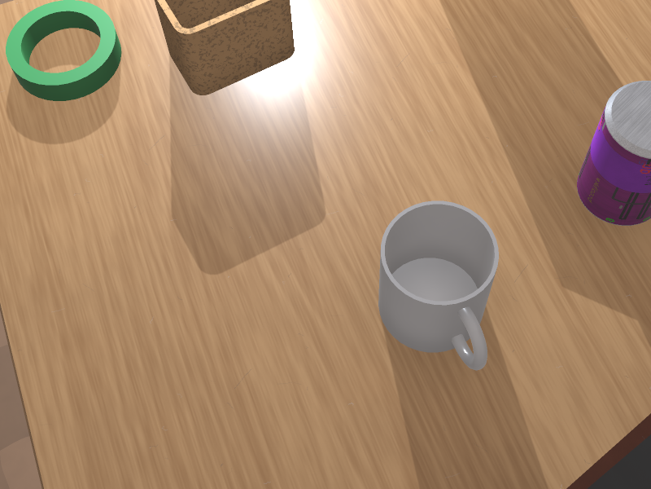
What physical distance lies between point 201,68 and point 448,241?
0.279 metres

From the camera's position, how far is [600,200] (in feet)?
2.456

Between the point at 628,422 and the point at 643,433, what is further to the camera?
the point at 628,422

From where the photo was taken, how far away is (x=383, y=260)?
2.161ft

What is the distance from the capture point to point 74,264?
0.771 meters

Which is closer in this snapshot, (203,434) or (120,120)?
(203,434)

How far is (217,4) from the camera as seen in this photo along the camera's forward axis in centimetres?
86.3

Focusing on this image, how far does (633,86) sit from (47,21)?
55.0cm

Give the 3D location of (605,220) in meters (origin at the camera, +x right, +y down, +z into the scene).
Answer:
(0.238, -0.020, 0.766)

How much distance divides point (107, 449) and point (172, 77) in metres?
0.361

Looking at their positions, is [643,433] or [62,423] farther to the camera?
[62,423]

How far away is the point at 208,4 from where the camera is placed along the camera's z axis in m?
0.857

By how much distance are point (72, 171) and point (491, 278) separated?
1.304ft

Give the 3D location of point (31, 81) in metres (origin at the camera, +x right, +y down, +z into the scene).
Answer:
(-0.273, -0.152, 0.836)

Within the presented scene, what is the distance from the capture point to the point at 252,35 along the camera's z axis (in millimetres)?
816

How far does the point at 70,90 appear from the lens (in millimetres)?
842

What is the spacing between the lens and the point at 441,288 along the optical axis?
0.743 meters
